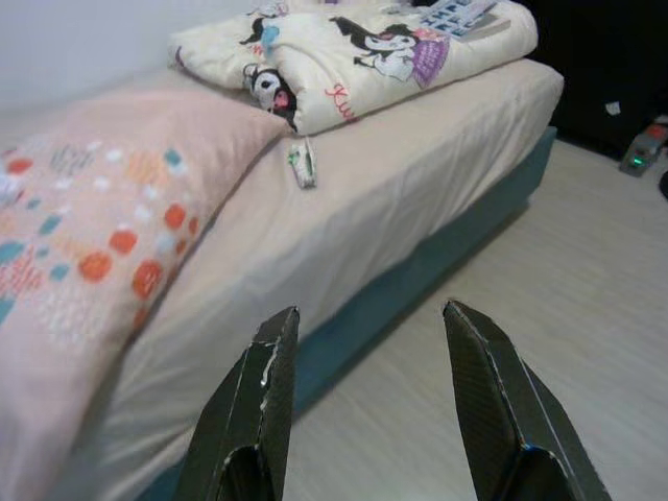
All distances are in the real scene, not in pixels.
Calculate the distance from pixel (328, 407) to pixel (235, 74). around 774 mm
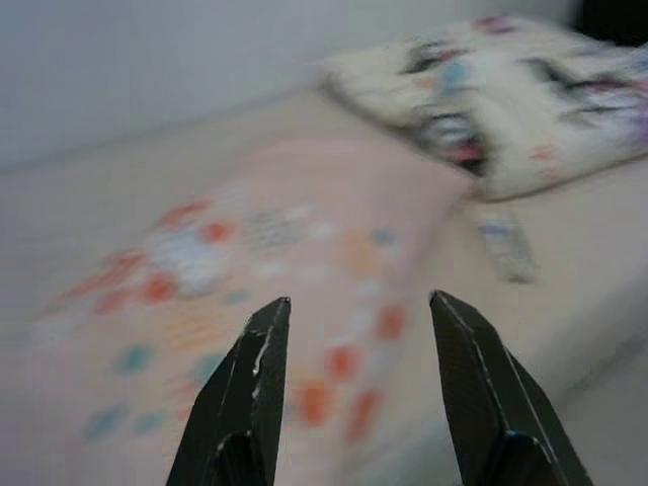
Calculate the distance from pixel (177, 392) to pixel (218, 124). around 739 mm
